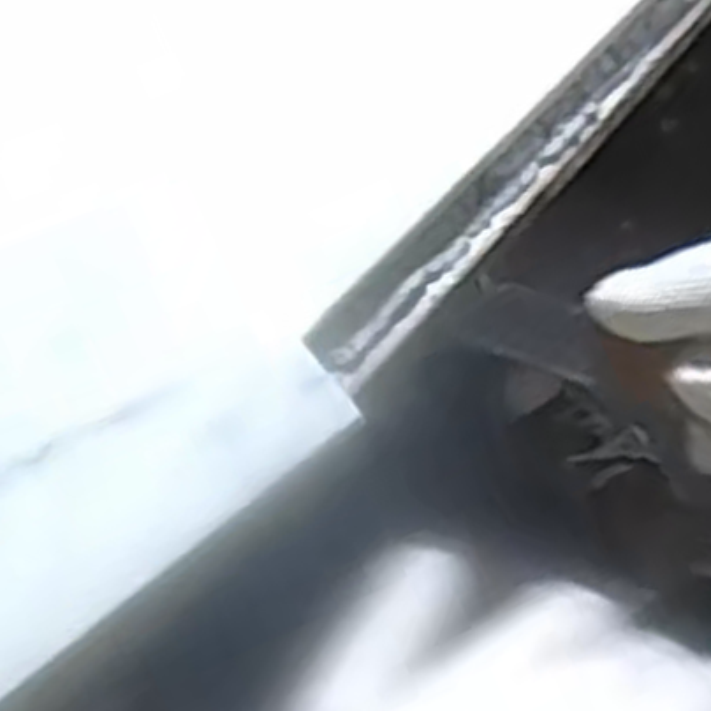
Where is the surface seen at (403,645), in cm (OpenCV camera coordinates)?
(1.1, 6.7, 32.8)

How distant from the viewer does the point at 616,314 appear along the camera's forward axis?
0.35 m

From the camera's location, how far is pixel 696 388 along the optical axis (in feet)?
1.14

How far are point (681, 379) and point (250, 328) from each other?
0.365 feet

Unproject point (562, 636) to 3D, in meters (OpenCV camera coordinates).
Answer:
(0.049, 0.067, 0.334)

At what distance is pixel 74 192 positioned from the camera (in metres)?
0.39

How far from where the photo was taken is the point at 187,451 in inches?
14.18

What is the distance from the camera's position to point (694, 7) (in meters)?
0.42

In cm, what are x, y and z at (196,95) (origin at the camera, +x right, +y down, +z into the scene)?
(-4.3, -7.2, 40.4)

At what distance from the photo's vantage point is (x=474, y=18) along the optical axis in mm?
406

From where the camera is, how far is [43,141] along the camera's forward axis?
1.318ft

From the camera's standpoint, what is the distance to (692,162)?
4.186 ft

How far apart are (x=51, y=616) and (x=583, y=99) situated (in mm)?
203

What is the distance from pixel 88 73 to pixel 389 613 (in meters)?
0.18

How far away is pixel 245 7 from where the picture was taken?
0.41 metres

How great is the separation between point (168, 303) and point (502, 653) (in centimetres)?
12.6

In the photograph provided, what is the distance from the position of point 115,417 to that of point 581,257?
3.166 ft

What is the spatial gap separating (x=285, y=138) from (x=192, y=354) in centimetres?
6.8
